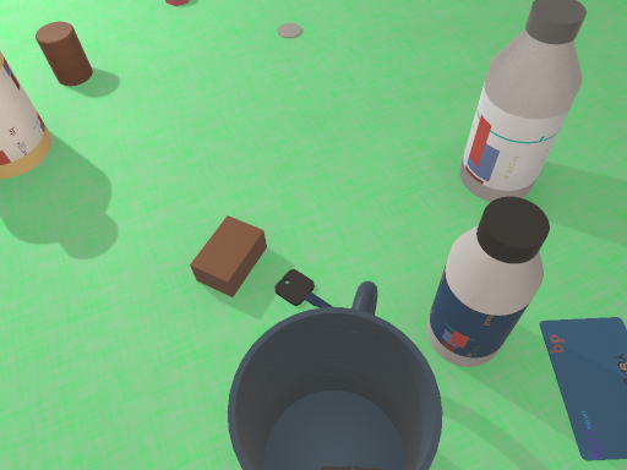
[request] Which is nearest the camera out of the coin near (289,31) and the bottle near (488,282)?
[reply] bottle
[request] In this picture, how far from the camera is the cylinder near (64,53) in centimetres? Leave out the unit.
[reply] 46.9
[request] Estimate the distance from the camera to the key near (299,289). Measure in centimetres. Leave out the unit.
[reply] 35.7
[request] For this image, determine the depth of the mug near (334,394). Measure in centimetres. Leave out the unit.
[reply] 31.3
